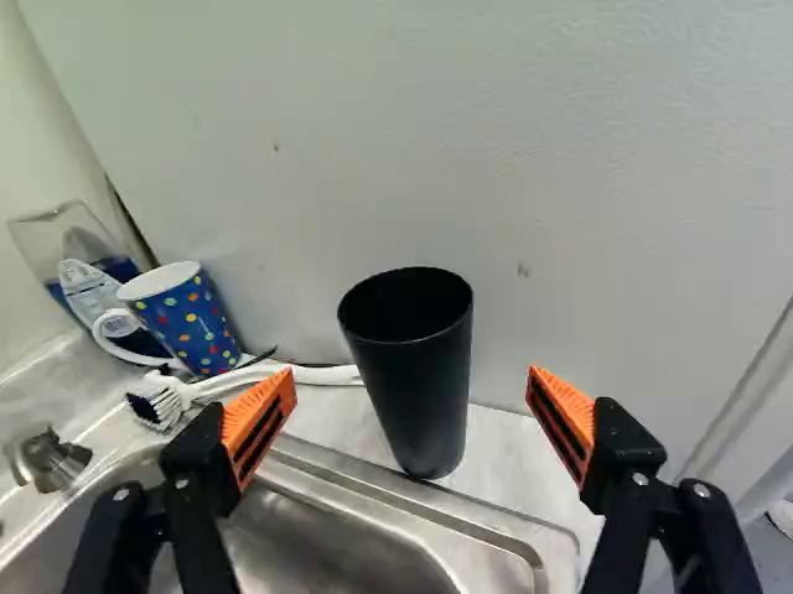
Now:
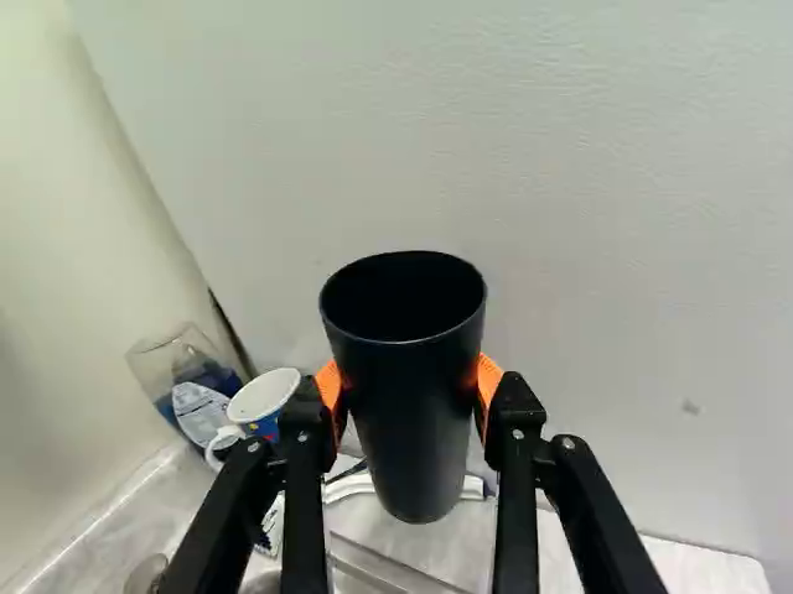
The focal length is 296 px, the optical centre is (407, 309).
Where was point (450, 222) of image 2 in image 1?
[305, 67]
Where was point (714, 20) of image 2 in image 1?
out of view
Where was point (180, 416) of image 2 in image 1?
[69, 296]
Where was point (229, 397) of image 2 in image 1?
[122, 283]
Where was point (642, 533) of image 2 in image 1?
[495, 408]
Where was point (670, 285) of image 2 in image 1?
[491, 133]
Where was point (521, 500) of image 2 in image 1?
on the gripper
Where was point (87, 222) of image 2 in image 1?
out of view
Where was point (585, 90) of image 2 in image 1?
out of view
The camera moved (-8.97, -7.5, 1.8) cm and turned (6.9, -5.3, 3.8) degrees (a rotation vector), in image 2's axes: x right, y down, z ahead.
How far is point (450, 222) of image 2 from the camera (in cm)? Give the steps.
Match in image 1: (305, 67)
Lens distortion: small
Corrected for the turn = (305, 67) rotated by (-6.9, 5.3, -3.8) degrees = (329, 132)
Disparity in x = 329 - 450 = -121 px
Pixels from centre = 329 - 407 = -78 px
Depth = (focal length * move right - pixels from centre * move ahead) / disparity = (296 * (-8.97) - (-78) * 1.8) / (-121) = (-2655.12 - (-140.4)) / (-121) = -2514.72 / (-121) = 20.8 cm
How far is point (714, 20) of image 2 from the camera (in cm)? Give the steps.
Match in image 1: out of view, so can't triangulate
Estimated depth ≈ 11.4 cm
